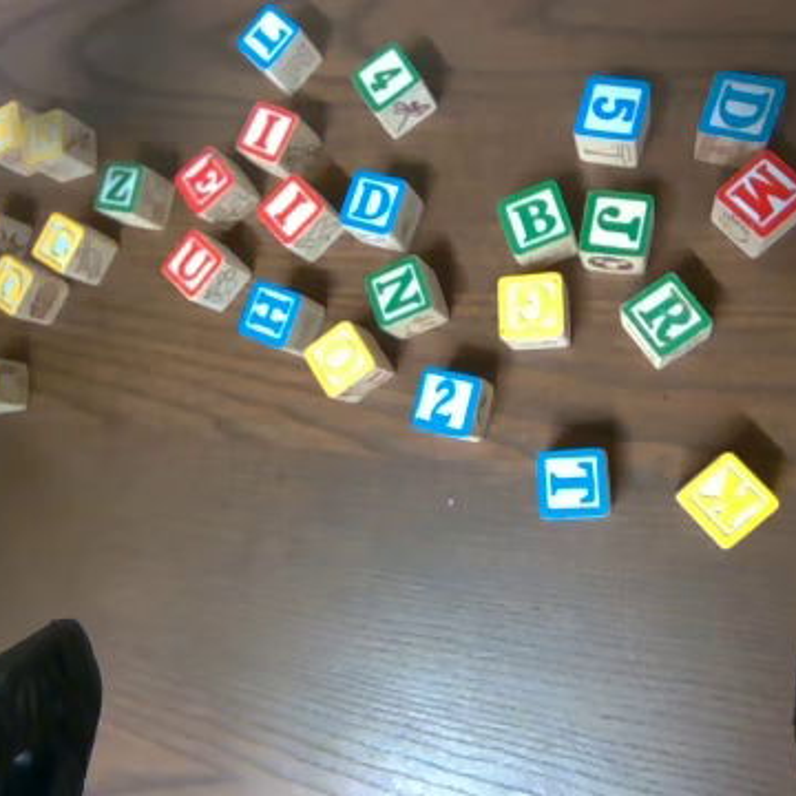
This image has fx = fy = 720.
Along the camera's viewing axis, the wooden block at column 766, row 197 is 31 cm out.
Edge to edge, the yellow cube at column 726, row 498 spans 3 cm.
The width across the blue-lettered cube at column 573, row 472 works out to 3 cm.
